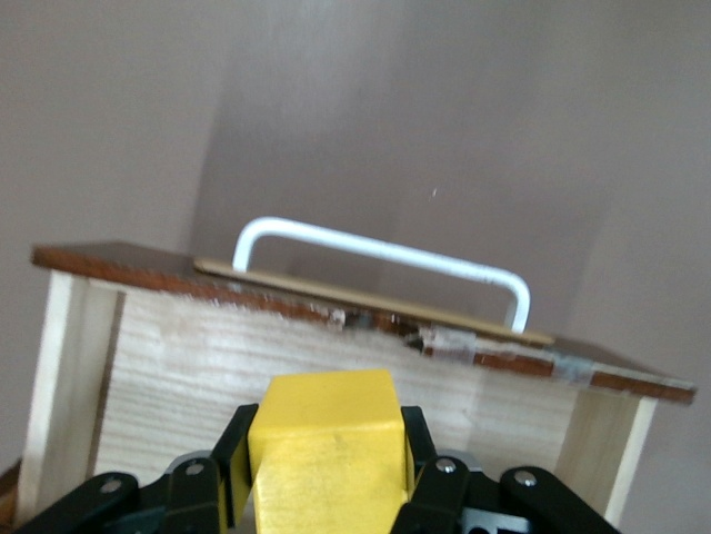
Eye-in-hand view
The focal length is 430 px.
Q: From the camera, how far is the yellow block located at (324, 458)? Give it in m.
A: About 0.130 m.
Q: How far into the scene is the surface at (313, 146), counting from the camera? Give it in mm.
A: About 362 mm.
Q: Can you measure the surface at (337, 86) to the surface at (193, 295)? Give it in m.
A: About 0.236 m.
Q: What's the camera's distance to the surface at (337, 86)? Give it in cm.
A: About 35.5 cm.
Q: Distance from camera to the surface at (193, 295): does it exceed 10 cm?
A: Yes.
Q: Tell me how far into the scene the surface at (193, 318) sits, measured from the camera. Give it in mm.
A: About 260 mm.
